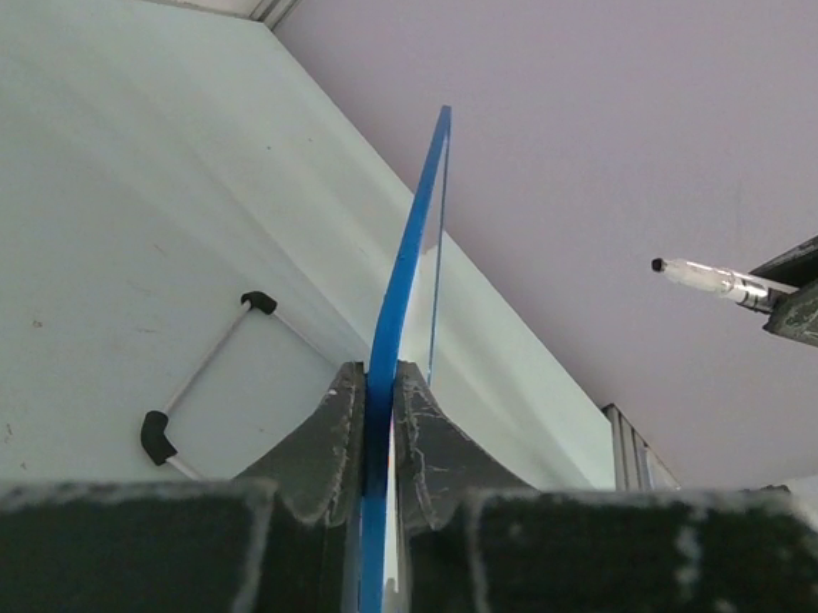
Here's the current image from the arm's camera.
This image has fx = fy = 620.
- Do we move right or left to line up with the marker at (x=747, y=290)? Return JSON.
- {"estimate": "right"}
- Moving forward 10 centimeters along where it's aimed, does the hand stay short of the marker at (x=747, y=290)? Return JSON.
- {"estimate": false}
